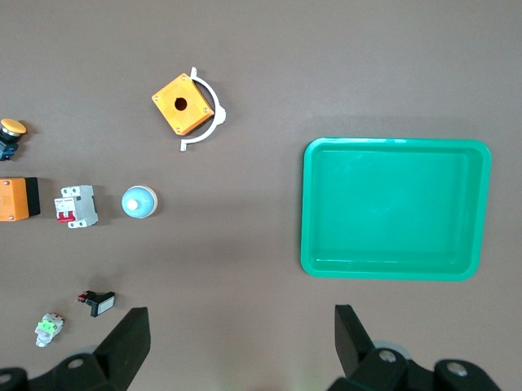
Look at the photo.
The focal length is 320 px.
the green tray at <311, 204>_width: 33 centimetres.
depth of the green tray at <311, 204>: 58 centimetres.
